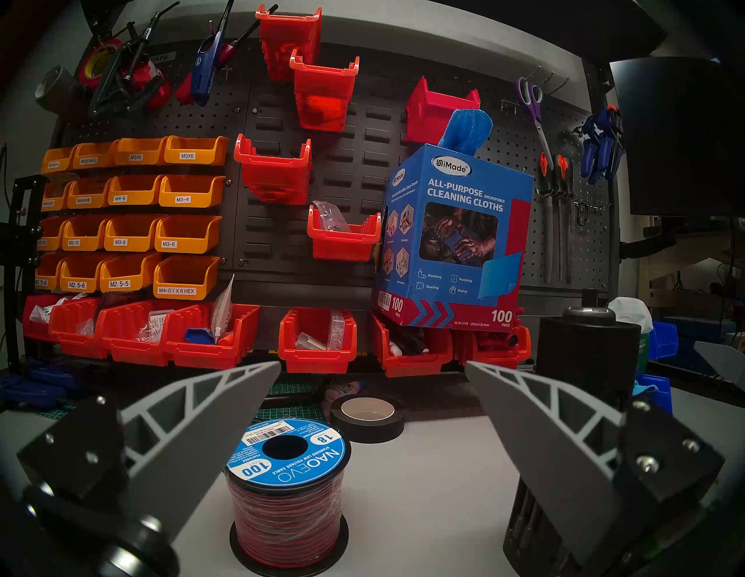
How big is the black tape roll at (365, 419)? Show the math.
Actual size ≈ 10.3 cm
Edges: (330, 415), (404, 423)
Size in the image = √((404 − 330)² + (423 − 415)²) = 74 px
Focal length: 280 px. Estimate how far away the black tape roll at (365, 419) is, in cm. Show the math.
Depth = focal length × actual size / size in the image = 280 × 10.3 / 74 = 39.0 cm
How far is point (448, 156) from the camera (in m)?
0.35
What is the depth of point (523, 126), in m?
0.62
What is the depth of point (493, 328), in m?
0.40
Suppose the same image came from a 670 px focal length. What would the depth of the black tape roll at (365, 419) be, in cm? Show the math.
Depth = focal length × actual size / size in the image = 670 × 10.3 / 74 = 93.3 cm
